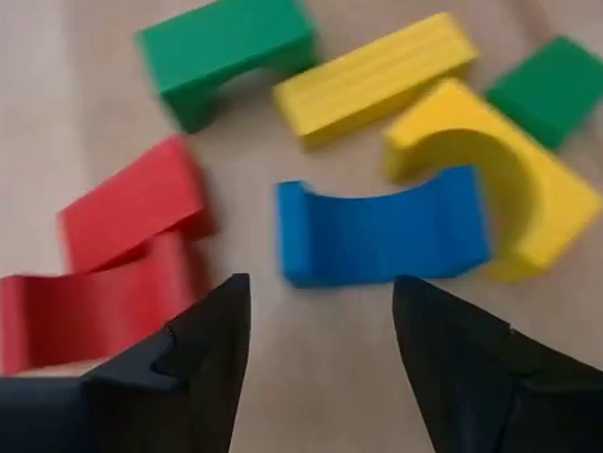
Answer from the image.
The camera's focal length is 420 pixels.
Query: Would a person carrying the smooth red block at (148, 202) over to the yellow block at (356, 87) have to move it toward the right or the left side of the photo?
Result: Right
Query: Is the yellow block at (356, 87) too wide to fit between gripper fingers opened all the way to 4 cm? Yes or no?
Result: No
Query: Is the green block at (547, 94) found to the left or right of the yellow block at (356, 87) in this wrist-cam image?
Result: Right
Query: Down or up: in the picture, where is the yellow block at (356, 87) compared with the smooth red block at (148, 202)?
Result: Up
